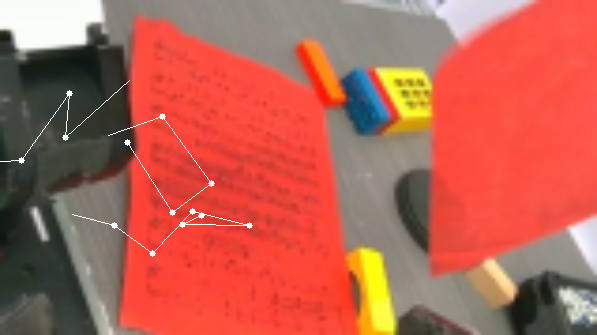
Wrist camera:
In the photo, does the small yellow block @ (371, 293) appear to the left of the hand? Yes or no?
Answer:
No
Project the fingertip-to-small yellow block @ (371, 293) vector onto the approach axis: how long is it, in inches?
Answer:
8.2
